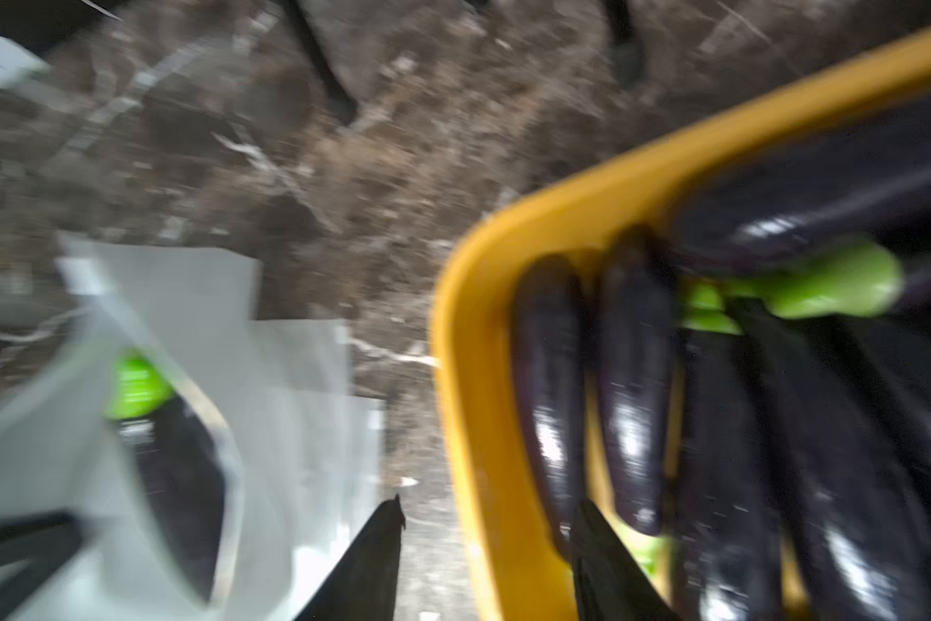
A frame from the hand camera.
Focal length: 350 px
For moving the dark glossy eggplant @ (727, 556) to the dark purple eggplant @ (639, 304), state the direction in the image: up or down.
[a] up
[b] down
a
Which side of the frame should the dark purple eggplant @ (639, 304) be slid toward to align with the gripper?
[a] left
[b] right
a
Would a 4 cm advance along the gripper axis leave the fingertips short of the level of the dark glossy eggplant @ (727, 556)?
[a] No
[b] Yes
a
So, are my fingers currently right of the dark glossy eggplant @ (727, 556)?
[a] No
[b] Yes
a
